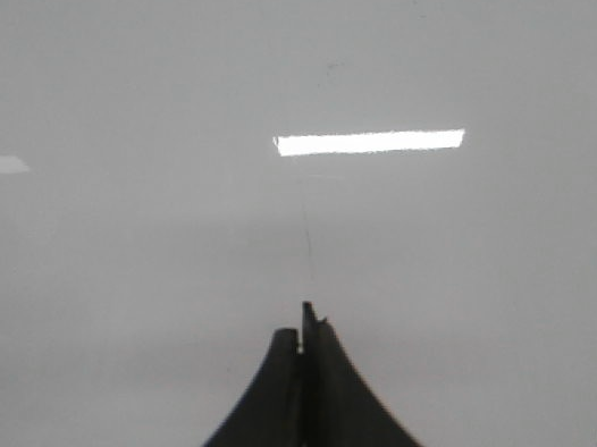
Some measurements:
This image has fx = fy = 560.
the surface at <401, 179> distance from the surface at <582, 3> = 5 inches.
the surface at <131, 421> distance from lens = 13 inches.
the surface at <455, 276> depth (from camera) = 12 inches.
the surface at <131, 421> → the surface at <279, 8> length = 10 inches.
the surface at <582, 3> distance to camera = 12 inches.
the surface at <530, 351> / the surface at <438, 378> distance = 2 inches.
